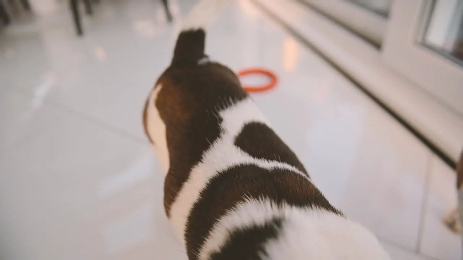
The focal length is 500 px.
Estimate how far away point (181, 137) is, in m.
0.876
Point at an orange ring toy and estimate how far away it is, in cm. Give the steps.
Pixel: (259, 72)
Edge pixels: (238, 75), (277, 82)
Size in pixels = sqrt((277 - 238)^2 + (82 - 75)^2) = 40 px
True size: about 12.5 cm
Distance from the camera = focal length * true size / size in pixels = 500 * 12.5 / 40 = 156.2 cm
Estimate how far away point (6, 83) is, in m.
1.564
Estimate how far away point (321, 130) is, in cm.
133.3
